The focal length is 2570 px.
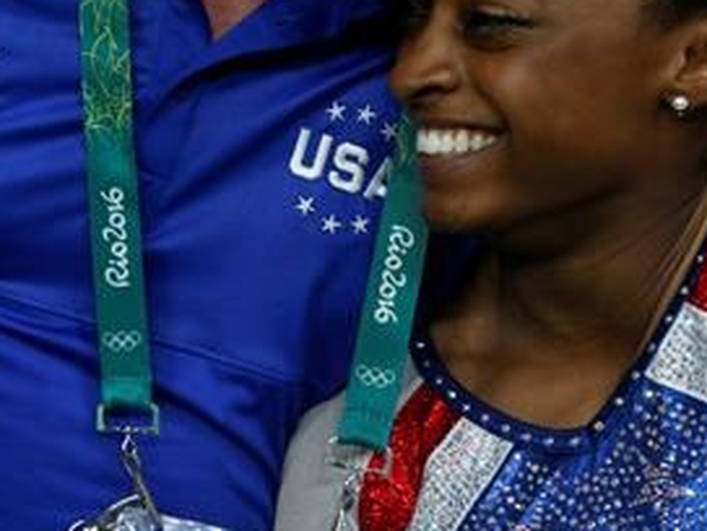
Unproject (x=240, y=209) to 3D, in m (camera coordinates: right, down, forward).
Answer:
(-0.10, -0.05, 2.38)

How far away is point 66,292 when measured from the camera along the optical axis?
238 cm

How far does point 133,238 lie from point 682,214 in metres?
0.50

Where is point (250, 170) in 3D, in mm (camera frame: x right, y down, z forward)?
(-96, -89, 2401)

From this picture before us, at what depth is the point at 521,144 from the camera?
7.44 ft

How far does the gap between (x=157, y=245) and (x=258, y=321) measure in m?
0.12

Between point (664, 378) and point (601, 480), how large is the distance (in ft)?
0.34

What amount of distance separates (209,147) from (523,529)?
0.46m

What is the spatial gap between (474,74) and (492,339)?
27cm

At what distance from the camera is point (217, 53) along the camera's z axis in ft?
7.88

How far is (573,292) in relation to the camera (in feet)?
7.79

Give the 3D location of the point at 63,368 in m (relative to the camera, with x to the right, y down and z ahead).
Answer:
(-0.27, 0.09, 2.36)

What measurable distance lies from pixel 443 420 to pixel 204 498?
0.75 ft

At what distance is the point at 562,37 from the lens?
224 centimetres

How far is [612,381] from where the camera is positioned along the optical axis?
2.33m

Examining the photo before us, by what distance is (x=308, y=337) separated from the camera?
7.83 feet

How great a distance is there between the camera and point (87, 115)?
237 cm

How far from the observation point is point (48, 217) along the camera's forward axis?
7.80 ft
